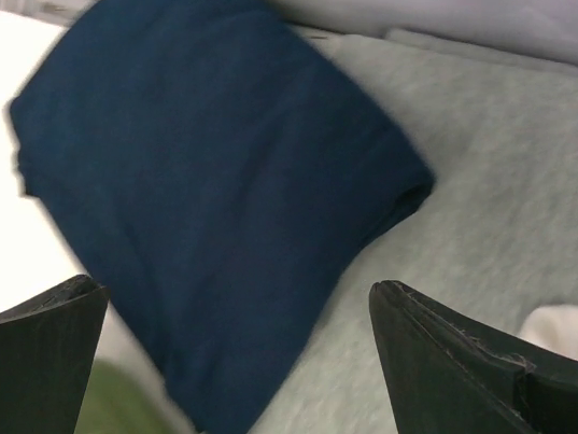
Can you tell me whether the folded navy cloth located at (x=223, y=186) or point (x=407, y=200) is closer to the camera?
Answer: point (x=407, y=200)
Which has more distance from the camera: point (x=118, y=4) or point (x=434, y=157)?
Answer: point (x=118, y=4)
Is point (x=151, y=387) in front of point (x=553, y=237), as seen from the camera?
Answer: no
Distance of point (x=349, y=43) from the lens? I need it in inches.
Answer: ~9.9 inches
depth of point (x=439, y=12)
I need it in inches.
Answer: ~9.3 inches
